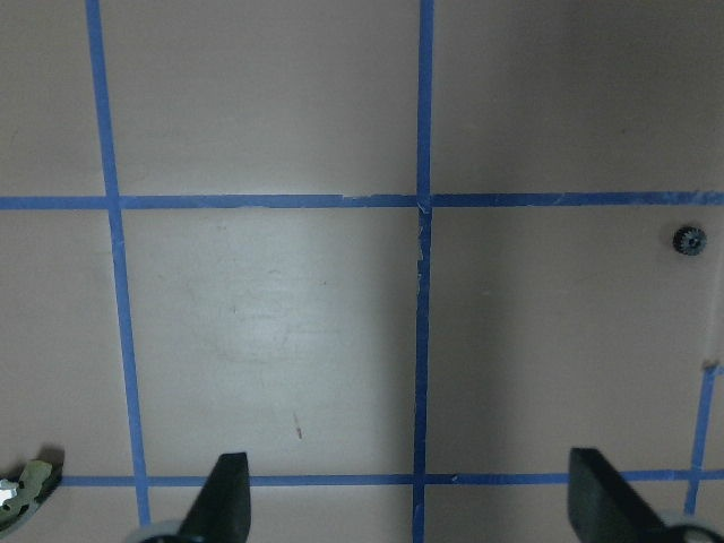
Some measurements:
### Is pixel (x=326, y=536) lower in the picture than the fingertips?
Yes

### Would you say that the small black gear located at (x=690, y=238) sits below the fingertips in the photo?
No

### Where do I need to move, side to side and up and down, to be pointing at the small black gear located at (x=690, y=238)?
Right by 237 millimetres, up by 57 millimetres

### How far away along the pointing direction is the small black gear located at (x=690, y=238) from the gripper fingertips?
Around 254 millimetres

